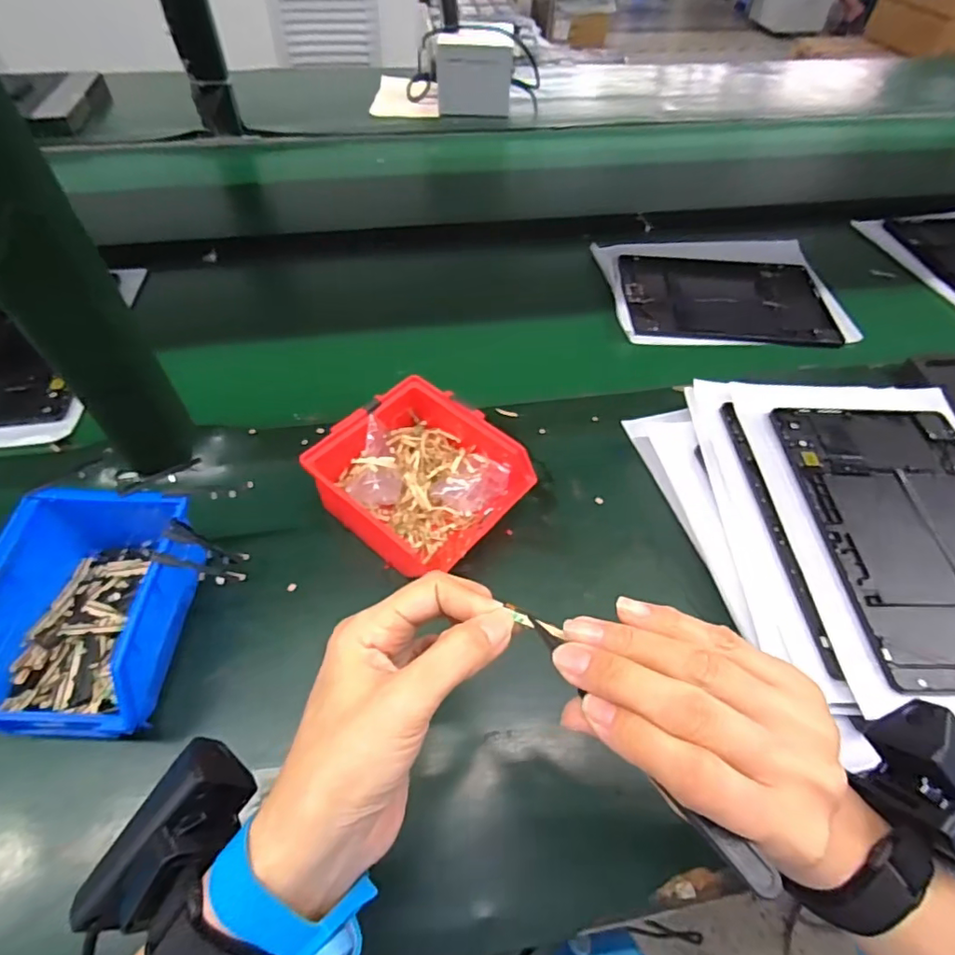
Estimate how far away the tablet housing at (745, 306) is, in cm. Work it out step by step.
Endpoints: (622, 295), (827, 306)
Real size ≈ 24.7 cm
Apparent size = √((827 − 622)² + (306 − 295)²) = 205 px
Focal length ≈ 540 px
Depth = focal length × real size ÷ apparent size = 540 × 24.7 ÷ 205 = 65.1 cm
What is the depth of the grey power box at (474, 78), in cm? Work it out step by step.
Endpoints: (474, 30), (474, 117)
Real size ≈ 15.6 cm
Apparent size = 117 − 30 = 87 px
Depth = focal length × real size ÷ apparent size = 540 × 15.6 ÷ 87 = 96.8 cm
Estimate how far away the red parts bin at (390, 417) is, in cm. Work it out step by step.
Endpoints: (351, 412), (481, 539)
Real size ≈ 14.2 cm
Apparent size = √((481 − 351)² + (539 − 412)²) = 182 px
Depth = focal length × real size ÷ apparent size = 540 × 14.2 ÷ 182 = 42.1 cm
